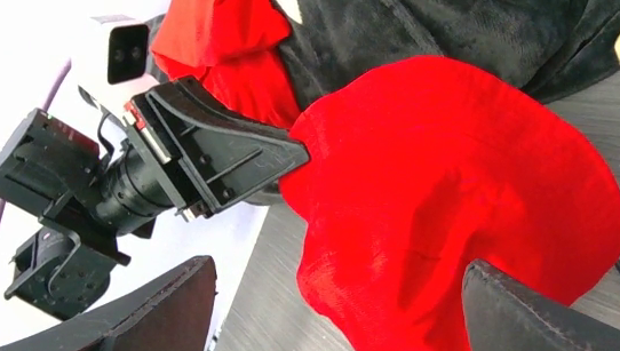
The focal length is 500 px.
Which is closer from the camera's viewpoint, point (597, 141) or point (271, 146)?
point (271, 146)

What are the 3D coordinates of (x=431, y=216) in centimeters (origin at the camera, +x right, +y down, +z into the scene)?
(6.2, 2.1, 24.8)

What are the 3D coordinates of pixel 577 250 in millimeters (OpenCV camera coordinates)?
(153, 43, 270)

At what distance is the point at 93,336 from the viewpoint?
86 millimetres

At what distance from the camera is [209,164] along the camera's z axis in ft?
1.207

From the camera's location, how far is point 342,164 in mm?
288

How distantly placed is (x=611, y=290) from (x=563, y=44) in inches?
8.90

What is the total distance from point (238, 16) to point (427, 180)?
0.253 metres

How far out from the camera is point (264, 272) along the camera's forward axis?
812 millimetres

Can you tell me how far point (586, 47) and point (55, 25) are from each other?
689 mm

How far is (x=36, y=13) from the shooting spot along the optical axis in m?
0.728

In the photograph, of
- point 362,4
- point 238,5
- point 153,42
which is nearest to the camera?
point 362,4

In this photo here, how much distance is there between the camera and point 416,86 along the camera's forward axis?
29.2 centimetres

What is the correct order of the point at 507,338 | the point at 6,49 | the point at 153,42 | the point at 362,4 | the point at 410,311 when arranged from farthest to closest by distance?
the point at 6,49, the point at 153,42, the point at 362,4, the point at 410,311, the point at 507,338

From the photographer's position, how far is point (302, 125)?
1.131 feet

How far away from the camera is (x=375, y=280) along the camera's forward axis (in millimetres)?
240

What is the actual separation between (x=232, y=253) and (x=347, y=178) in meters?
0.674

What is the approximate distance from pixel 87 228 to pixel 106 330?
36.2cm

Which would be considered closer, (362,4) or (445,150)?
(445,150)

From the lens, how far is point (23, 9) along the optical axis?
0.721 meters

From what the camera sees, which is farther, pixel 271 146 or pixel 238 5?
pixel 238 5

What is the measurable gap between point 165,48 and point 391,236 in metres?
0.410

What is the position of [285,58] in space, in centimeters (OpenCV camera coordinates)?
(-2.2, -10.8, 47.3)
